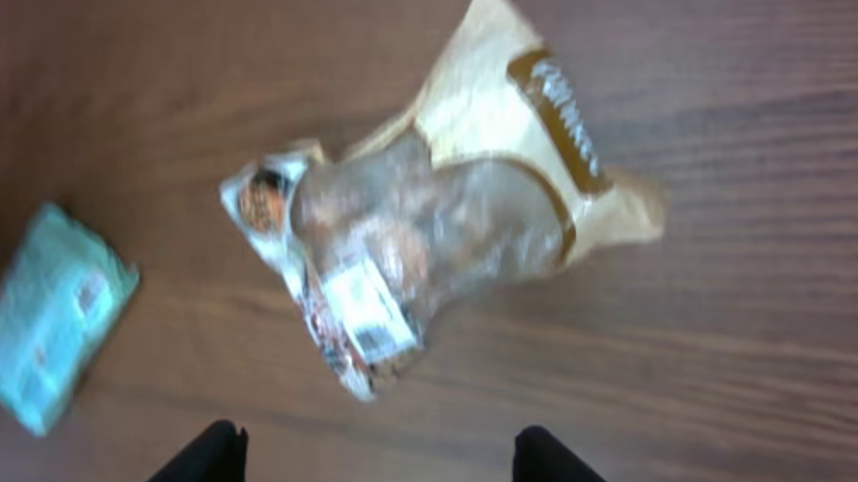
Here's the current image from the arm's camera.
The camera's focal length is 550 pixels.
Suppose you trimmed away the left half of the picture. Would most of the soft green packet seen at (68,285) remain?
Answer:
no
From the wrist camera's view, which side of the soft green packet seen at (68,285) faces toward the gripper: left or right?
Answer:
right
